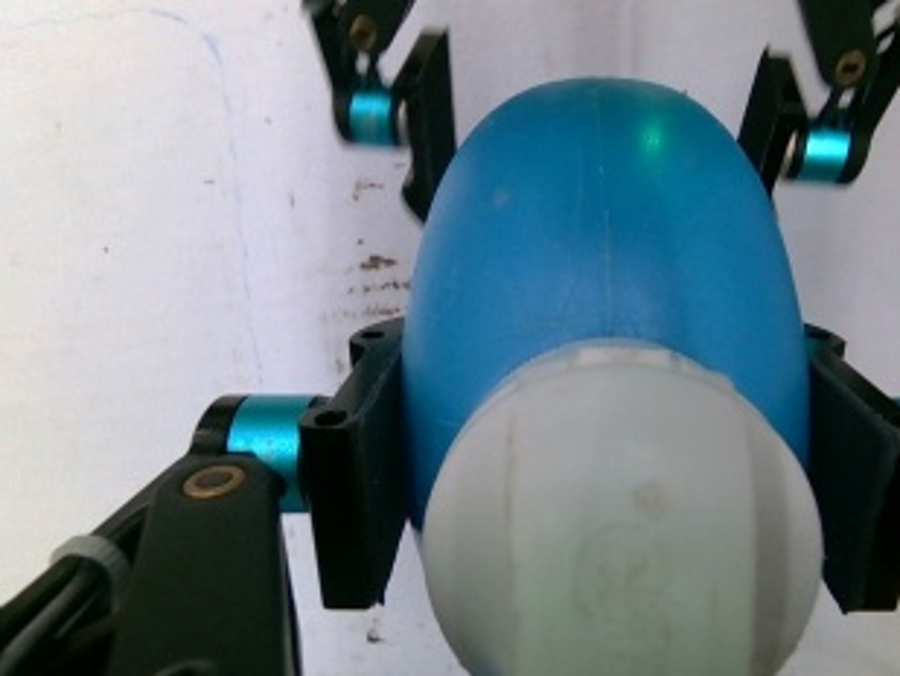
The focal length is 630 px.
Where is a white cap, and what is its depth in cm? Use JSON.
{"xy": [621, 534], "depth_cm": 5.8}
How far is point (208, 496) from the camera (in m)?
0.07
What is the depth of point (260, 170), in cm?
28.3
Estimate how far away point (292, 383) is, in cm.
29.3
